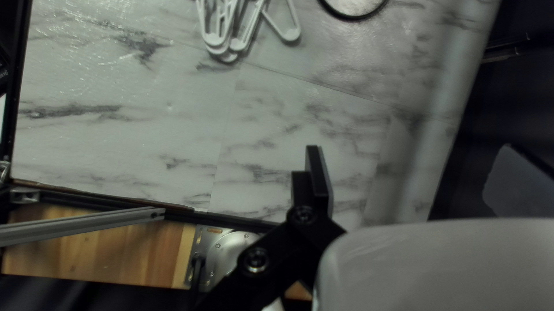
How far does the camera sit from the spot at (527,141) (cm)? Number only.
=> 63.0
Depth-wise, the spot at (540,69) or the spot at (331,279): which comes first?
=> spot at (331,279)
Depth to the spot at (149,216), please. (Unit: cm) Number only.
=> 49.0
